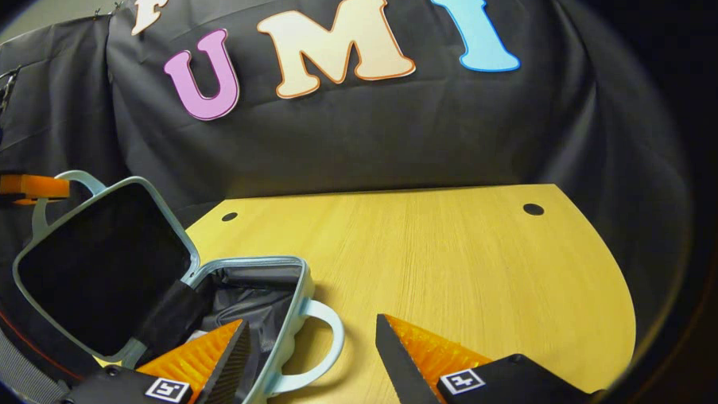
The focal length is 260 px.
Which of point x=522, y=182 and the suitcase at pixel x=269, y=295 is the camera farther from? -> The more distant is point x=522, y=182.
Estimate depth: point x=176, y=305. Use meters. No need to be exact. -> Roughly 0.30m from the viewpoint.
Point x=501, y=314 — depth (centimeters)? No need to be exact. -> Its depth is about 32cm.
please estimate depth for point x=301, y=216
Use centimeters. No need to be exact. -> I'd estimate 66cm.
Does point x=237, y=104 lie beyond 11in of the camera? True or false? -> true
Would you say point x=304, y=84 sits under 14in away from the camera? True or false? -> false
